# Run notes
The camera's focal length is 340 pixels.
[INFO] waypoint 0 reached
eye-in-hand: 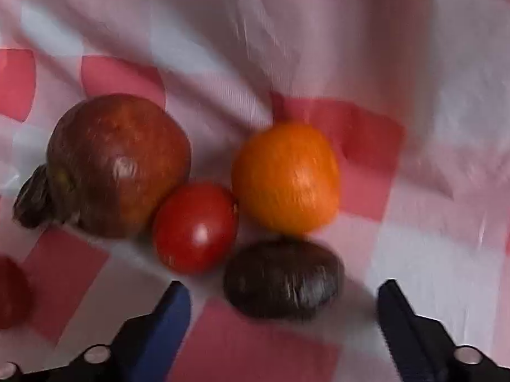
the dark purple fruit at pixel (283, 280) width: 4.1 centimeters
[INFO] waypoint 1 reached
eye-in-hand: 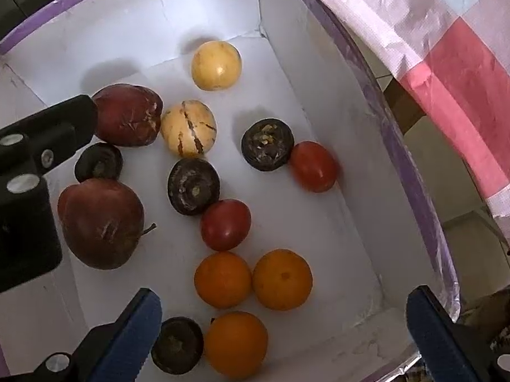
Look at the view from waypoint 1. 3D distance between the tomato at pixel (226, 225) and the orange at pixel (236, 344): 8.2 centimeters
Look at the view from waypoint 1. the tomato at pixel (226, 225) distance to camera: 23.6 centimeters
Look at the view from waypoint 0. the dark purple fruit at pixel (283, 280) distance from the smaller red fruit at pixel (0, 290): 12.9 centimeters
